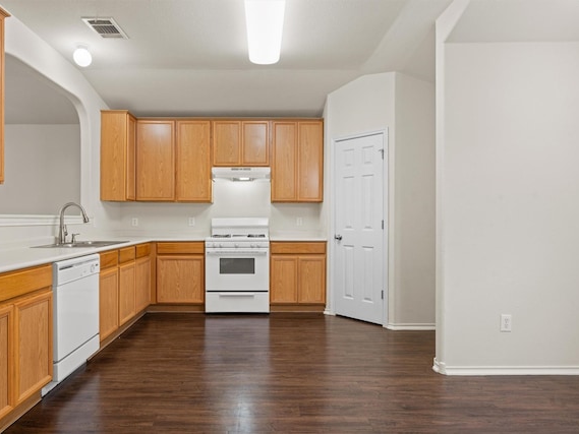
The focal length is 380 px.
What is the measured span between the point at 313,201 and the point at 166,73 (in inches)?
91.4

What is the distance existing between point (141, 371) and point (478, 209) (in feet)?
8.96

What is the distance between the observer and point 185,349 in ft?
10.7

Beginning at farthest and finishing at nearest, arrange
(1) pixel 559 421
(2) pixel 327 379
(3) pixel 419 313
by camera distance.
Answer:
(3) pixel 419 313
(2) pixel 327 379
(1) pixel 559 421

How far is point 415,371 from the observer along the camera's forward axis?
2824 mm

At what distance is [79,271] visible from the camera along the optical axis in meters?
2.66

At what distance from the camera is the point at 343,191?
175 inches

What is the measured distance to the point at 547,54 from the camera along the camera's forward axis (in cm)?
278

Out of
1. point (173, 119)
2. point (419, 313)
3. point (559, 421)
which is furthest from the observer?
point (173, 119)

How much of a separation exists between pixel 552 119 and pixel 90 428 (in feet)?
11.7

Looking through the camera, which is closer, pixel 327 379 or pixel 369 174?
pixel 327 379

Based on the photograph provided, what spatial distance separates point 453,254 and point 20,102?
16.5ft

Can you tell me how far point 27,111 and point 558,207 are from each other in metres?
5.62

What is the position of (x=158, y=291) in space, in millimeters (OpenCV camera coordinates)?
(-1574, 889, 4519)

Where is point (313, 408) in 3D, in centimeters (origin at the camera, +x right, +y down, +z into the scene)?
(14, 113, 225)

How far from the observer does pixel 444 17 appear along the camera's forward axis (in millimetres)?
2790

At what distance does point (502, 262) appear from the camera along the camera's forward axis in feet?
9.13

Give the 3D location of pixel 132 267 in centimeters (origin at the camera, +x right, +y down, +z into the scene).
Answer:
(-160, 52, 385)

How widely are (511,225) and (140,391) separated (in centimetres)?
281

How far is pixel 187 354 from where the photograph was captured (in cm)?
313

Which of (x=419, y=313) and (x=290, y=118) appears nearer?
(x=419, y=313)

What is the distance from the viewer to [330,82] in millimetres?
4431

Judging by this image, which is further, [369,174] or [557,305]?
[369,174]
